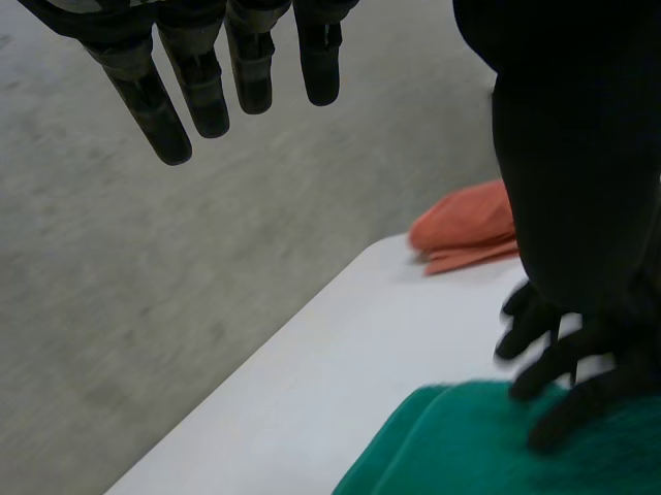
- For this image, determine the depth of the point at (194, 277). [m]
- 0.662 m
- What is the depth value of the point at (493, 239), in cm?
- 56.3 cm
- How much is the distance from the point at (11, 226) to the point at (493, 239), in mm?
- 633 mm
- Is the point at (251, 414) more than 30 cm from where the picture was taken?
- yes
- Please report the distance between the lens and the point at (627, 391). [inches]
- 8.3 in
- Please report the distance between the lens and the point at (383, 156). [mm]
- 1053 mm
